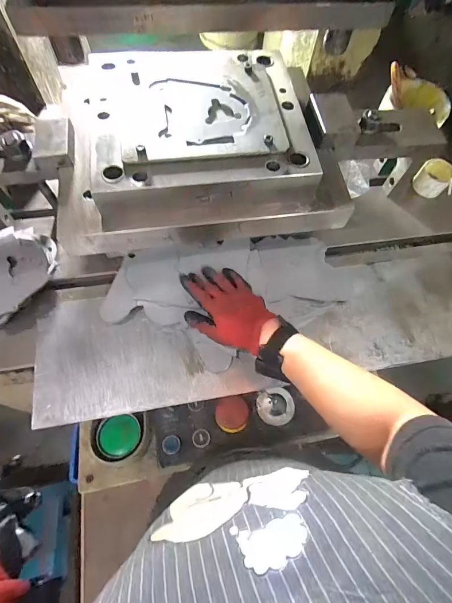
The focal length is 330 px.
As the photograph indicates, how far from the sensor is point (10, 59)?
26.76 inches

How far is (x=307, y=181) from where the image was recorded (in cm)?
47.8

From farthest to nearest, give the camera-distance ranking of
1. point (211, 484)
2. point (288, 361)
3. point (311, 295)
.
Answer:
point (311, 295) > point (288, 361) > point (211, 484)

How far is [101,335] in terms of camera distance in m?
0.554

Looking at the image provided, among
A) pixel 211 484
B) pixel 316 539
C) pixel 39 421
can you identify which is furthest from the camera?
pixel 39 421

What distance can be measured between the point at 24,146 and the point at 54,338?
0.984ft

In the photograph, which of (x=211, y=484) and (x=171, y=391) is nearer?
(x=211, y=484)

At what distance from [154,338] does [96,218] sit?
0.209 m

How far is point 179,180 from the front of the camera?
1.490 feet

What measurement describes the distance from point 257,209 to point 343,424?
12.45 inches

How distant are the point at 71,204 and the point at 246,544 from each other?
46.9cm

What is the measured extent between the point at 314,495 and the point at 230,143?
1.445 ft

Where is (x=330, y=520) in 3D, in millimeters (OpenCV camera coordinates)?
(69, 145, 222)

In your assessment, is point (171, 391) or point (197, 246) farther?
point (197, 246)

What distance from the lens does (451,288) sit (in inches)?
25.20

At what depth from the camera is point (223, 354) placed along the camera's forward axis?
54.8 cm

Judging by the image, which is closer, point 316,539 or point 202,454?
point 316,539

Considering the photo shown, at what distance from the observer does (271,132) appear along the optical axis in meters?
0.485

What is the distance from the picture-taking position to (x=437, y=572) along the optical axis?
17.6cm

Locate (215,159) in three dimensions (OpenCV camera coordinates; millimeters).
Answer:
(-14, -201, 470)

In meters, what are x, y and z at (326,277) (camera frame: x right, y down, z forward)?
(0.187, -0.044, 0.615)

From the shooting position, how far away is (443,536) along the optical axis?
0.187 metres

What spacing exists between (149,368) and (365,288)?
1.357ft
